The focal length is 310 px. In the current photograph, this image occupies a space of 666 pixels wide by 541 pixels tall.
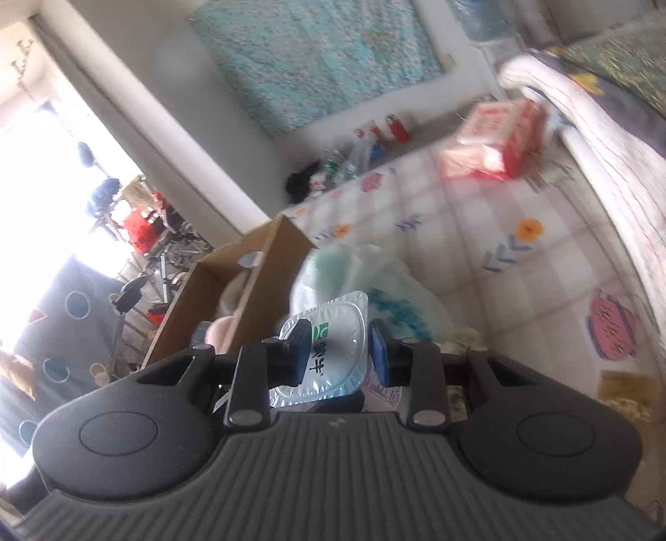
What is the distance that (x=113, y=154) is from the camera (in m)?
2.364

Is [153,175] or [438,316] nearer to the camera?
[438,316]

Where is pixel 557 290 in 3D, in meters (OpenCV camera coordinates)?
(0.219, 0.033, 0.253)

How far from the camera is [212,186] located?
185.7 cm

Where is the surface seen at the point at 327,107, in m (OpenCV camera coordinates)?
(-0.065, -1.006, 1.914)

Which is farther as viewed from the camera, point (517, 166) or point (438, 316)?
point (517, 166)

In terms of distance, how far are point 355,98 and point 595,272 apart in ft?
6.272

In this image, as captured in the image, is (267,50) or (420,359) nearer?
(420,359)

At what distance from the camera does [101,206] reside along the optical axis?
226.7 cm

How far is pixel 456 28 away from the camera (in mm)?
1321

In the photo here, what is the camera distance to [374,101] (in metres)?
1.816

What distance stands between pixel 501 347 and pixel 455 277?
11.5 centimetres

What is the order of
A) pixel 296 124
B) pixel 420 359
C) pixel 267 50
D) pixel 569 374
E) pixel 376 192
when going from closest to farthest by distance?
pixel 420 359 → pixel 569 374 → pixel 376 192 → pixel 267 50 → pixel 296 124

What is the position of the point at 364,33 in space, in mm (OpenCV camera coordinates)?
(157, -1329, 1489)

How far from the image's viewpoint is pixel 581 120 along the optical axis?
27.0 cm

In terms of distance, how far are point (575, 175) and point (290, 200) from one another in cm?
198.9

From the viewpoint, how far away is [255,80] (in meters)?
1.845

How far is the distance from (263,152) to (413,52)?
1.218 metres

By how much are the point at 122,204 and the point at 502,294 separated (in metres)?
3.414

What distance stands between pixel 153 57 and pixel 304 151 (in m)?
1.323

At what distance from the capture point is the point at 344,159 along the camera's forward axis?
204.0 centimetres

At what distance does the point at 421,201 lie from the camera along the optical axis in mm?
497

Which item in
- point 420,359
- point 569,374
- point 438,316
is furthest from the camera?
point 438,316
